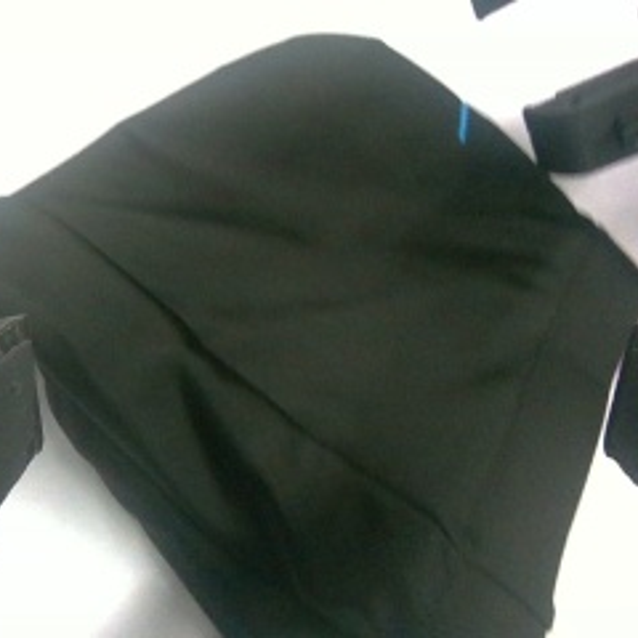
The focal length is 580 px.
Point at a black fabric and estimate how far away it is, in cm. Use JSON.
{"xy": [328, 301], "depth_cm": 19.5}
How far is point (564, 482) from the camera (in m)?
0.181
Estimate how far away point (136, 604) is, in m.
0.144
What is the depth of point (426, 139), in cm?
24.3
